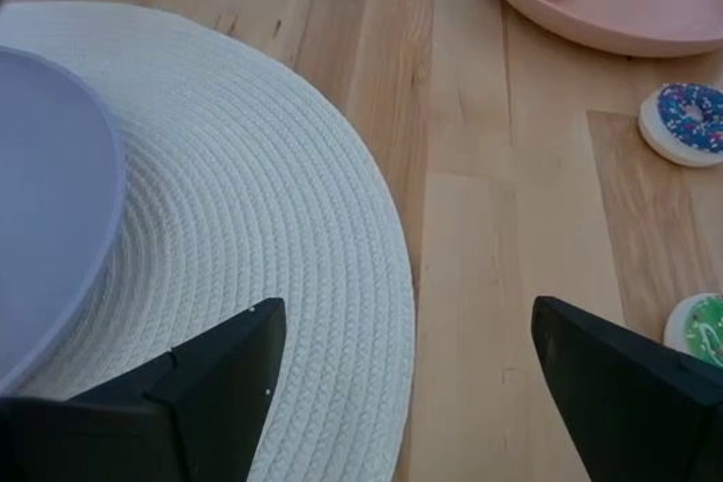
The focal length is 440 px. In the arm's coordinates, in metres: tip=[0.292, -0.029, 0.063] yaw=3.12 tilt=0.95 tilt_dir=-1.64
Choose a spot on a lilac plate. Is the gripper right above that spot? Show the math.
Lilac plate: pixel (29, 139)
Where the gripper would land: (390, 386)
Gap right in the picture ≈ -0.164 m
Gap up in the picture ≈ 0.104 m
Picture right, in the arm's axes = (cos(yaw), sin(yaw)) = (cos(3.12), sin(3.12)) = (-1.000, 0.022)
Picture up, in the arm's axes = (-sin(yaw), cos(yaw)) = (-0.022, -1.000)
Move = gap right * picture right + gap up * picture up = -0.164 * (-1.000, 0.022) + 0.104 * (-0.022, -1.000) = (0.162, -0.108) m
Goal = tip + move = (0.292, -0.029) + (0.162, -0.108) = (0.454, -0.137) m
Distance to move = sqrt(0.162^2 + (-0.108)^2) = 0.195 m
Lined up (within 0.02 m)? 0.195 >= 0.02, so no
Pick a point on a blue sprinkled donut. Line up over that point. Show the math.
Blue sprinkled donut: pixel (700, 115)
Where the gripper would land: (390, 386)
Gap right in the picture ≈ 0.156 m
Gap up in the picture ≈ 0.129 m
Picture right, in the arm's axes = (cos(yaw), sin(yaw)) = (cos(3.12), sin(3.12)) = (-1.000, 0.022)
Picture up, in the arm's axes = (-sin(yaw), cos(yaw)) = (-0.022, -1.000)
Move = gap right * picture right + gap up * picture up = 0.156 * (-1.000, 0.022) + 0.129 * (-0.022, -1.000) = (-0.159, -0.126) m
Goal = tip + move = (0.292, -0.029) + (-0.159, -0.126) = (0.133, -0.155) m
Distance to move = sqrt((-0.159)^2 + (-0.126)^2) = 0.203 m
Lined up already (within 0.02 m)? 0.203 >= 0.02, so no
